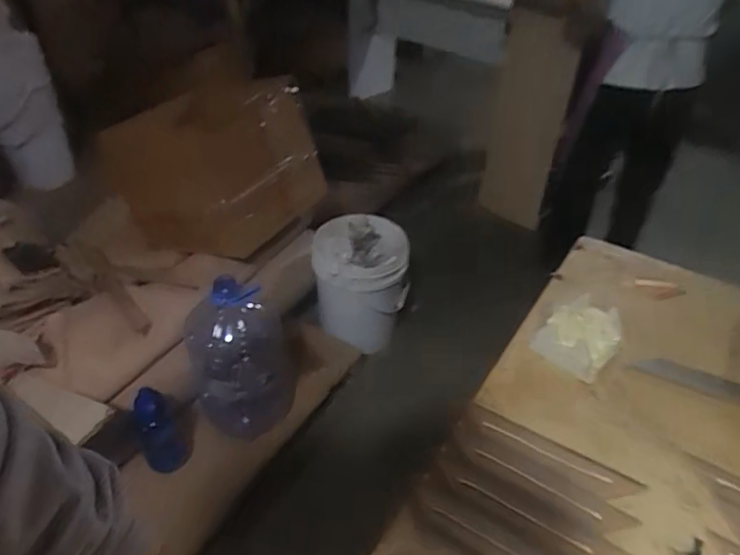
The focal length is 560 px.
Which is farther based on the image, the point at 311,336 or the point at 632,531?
the point at 311,336

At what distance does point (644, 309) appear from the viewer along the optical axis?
906 millimetres

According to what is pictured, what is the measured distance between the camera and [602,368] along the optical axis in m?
0.79

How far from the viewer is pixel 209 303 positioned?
1315 millimetres

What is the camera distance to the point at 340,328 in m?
1.90

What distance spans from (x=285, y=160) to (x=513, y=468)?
4.342 ft

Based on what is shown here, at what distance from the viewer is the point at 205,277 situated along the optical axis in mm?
1625

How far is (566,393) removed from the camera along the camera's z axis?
75.7 cm

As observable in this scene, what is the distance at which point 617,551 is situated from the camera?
59.5 cm

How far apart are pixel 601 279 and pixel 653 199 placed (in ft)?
6.00

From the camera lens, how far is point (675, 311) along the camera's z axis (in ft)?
2.97

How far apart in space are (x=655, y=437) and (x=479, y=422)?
22.0 centimetres

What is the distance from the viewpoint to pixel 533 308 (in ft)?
2.89

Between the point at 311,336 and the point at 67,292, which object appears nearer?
the point at 67,292

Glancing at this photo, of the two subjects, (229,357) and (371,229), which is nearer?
(229,357)

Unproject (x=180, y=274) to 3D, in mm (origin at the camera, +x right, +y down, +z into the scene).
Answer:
(-524, -8, 1541)

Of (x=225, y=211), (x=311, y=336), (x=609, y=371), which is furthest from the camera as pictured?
(x=311, y=336)

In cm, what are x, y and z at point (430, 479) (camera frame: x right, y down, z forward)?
(6.9, 23.5, 65.2)

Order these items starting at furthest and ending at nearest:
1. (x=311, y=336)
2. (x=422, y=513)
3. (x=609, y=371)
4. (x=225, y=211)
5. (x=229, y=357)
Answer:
(x=311, y=336) → (x=225, y=211) → (x=229, y=357) → (x=609, y=371) → (x=422, y=513)

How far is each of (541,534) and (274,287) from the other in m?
1.52

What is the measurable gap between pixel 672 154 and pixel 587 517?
2.11 meters

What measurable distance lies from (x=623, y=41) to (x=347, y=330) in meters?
1.28

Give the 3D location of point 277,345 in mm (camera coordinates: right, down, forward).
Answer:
(-248, 182, 1485)
